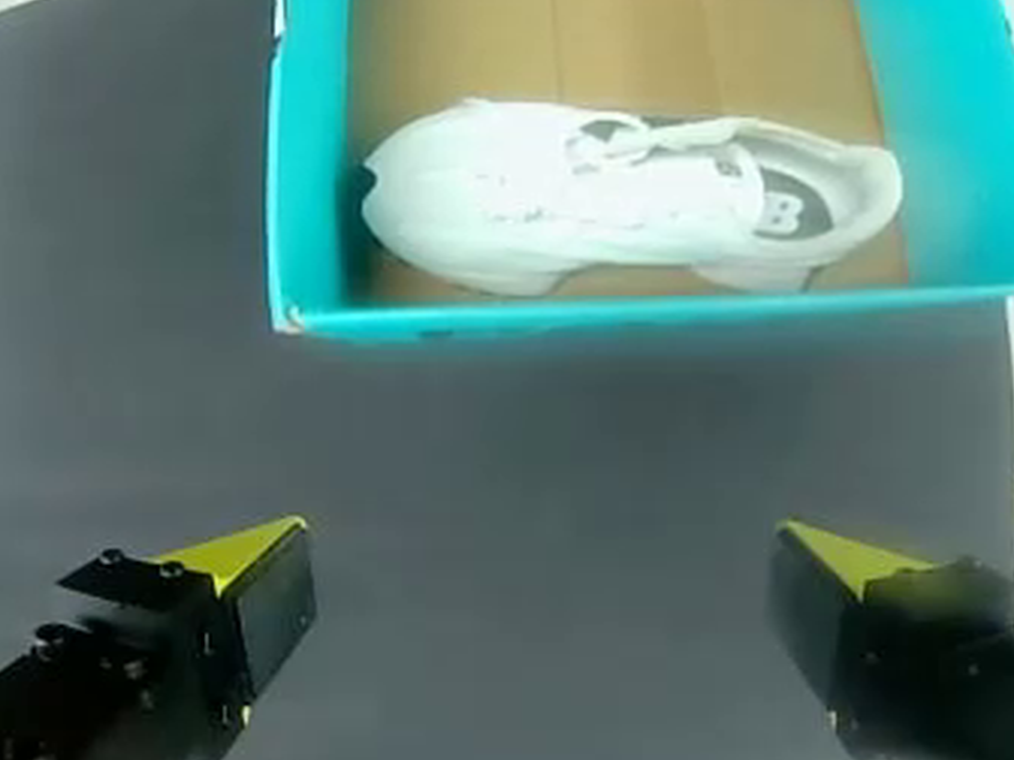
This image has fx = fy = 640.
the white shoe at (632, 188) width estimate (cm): 7.6
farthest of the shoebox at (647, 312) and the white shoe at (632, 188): white shoe
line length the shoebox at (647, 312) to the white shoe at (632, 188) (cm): 8.9
